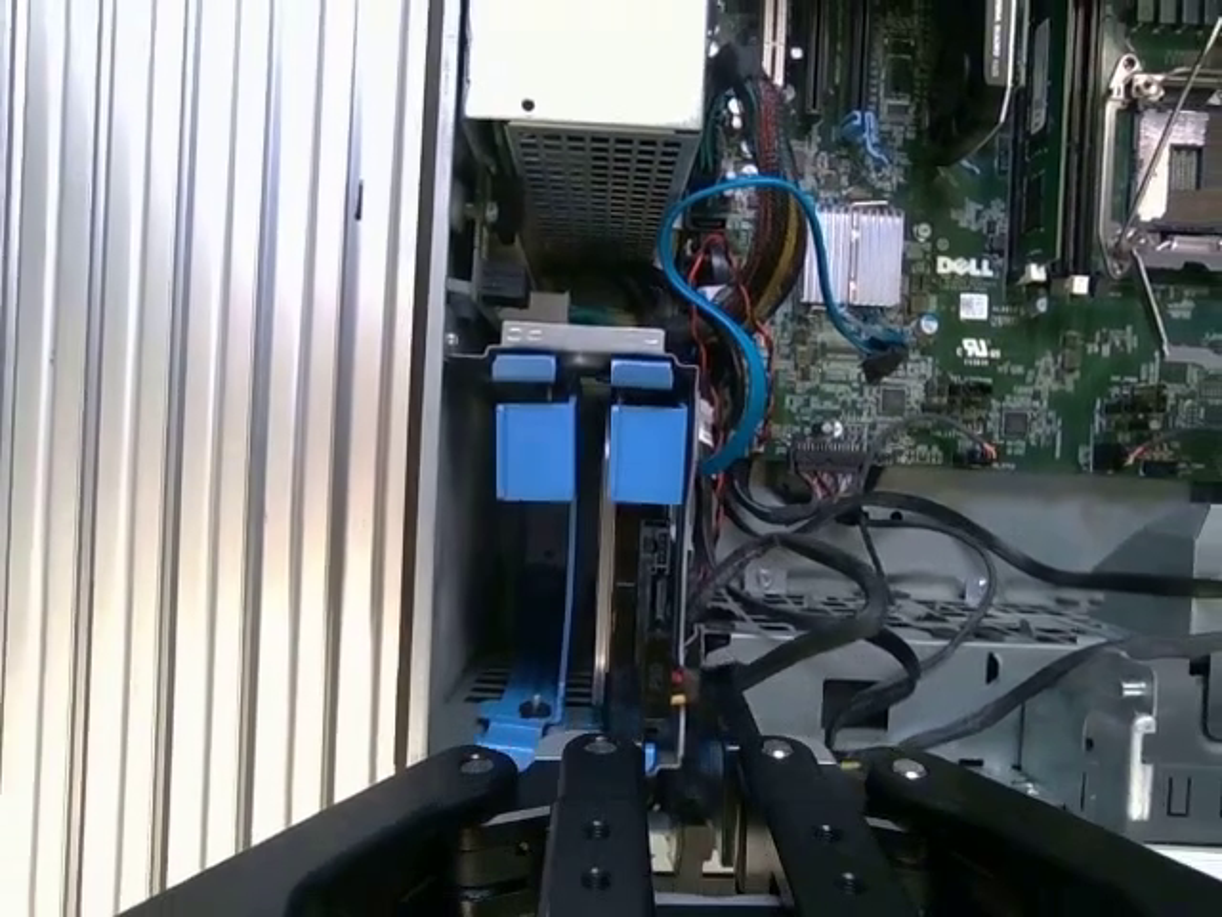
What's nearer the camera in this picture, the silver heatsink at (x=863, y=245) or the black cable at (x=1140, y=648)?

The black cable is in front.

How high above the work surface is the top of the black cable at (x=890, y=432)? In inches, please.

It reaches 0.8 inches.

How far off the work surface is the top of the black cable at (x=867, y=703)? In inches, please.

Its top is 3.8 inches up.

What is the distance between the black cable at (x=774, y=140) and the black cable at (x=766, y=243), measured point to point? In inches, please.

1.4 inches

